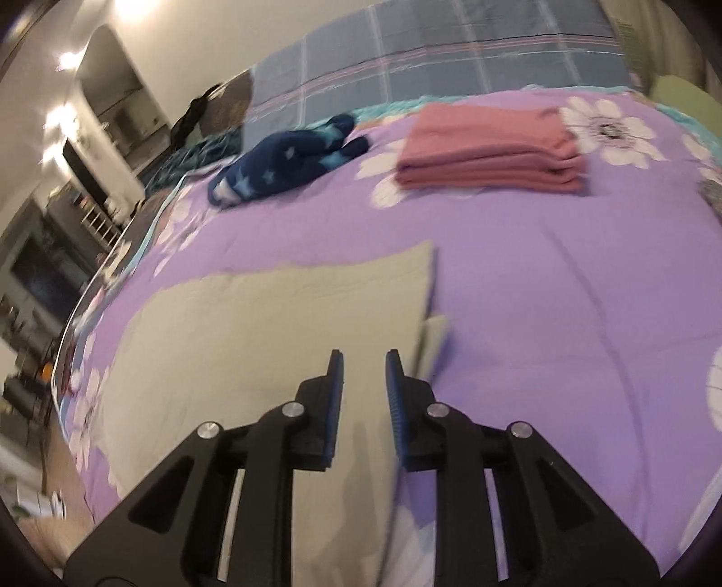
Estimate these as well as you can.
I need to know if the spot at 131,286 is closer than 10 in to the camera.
no
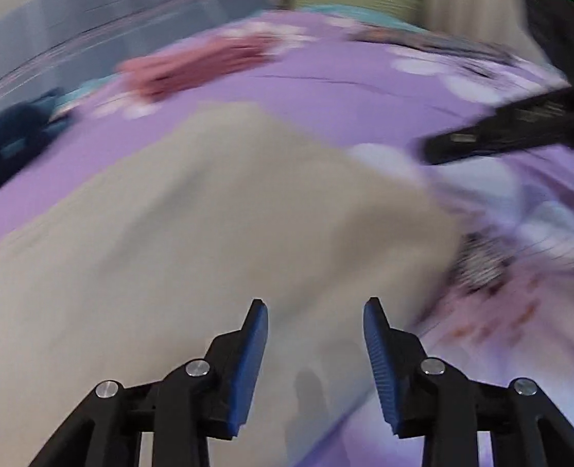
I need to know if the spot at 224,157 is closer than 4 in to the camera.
no
